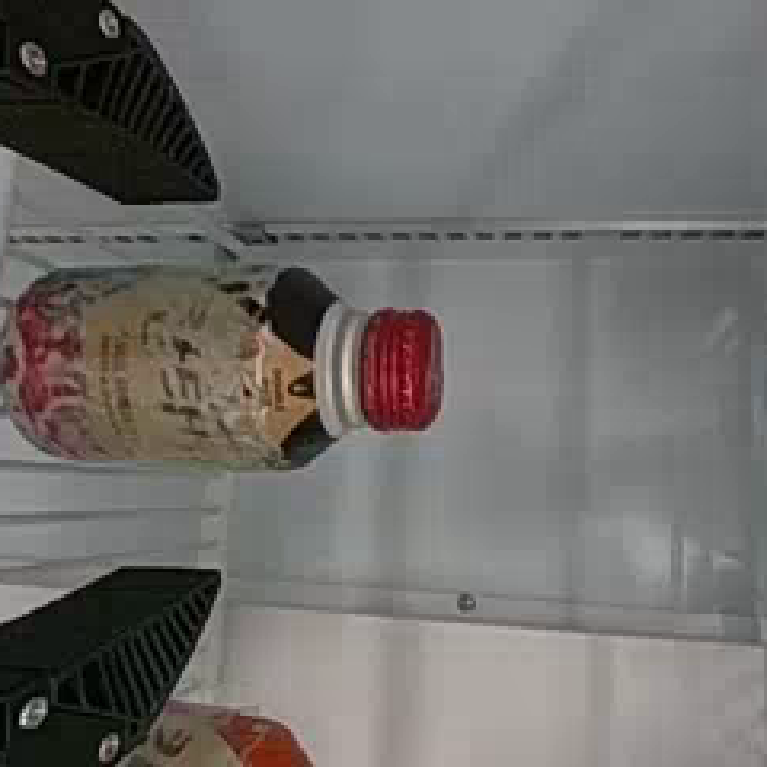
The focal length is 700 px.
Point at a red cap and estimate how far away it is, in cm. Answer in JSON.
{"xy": [404, 337], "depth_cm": 20.4}
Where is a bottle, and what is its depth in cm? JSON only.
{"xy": [190, 365], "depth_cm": 19.5}
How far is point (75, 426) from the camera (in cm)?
20.6
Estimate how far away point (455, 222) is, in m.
0.334
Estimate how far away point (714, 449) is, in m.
0.343
